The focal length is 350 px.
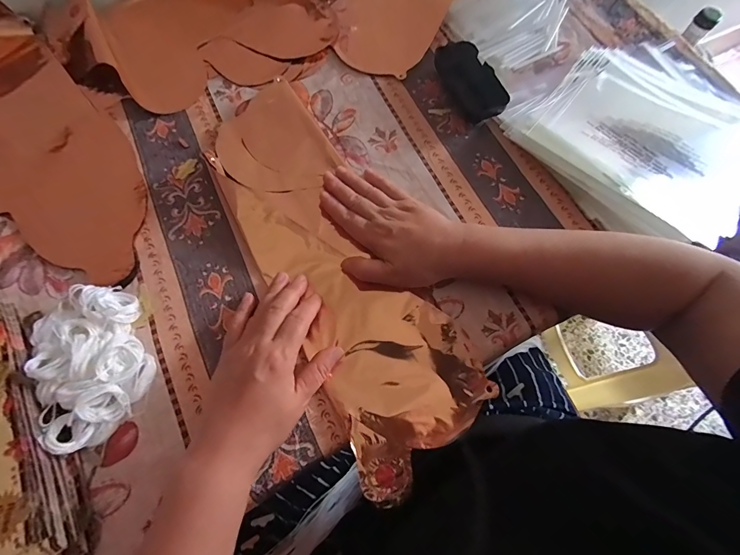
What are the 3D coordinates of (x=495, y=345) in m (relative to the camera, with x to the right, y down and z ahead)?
(0.116, 0.063, 0.323)

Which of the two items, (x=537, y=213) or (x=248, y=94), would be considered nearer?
(x=537, y=213)

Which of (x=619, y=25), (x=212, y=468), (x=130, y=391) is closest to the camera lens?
(x=212, y=468)

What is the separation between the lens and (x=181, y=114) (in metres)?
0.400

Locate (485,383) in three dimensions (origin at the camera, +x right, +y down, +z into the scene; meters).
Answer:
(0.100, 0.091, 0.301)

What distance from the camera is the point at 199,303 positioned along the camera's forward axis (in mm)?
324

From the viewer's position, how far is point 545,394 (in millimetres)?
478

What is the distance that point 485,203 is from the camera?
0.377 meters

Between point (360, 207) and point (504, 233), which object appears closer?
point (504, 233)

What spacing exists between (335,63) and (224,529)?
479 millimetres

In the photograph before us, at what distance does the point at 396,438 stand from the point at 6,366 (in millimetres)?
305

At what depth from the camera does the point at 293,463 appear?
28.3 centimetres

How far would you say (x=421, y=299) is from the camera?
325 mm

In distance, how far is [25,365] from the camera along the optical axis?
0.861ft

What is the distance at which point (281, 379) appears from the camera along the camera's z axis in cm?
26.6

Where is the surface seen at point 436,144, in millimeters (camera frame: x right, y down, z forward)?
(76, -152, 399)

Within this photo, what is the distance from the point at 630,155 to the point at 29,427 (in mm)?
592

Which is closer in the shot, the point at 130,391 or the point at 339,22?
the point at 130,391

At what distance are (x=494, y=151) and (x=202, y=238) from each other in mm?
330

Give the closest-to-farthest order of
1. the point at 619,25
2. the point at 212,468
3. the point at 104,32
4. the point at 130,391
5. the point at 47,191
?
the point at 212,468 → the point at 130,391 → the point at 47,191 → the point at 104,32 → the point at 619,25

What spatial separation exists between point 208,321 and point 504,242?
0.908ft

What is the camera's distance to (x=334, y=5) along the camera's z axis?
0.476 metres

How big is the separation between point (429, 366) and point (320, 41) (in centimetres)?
41.8
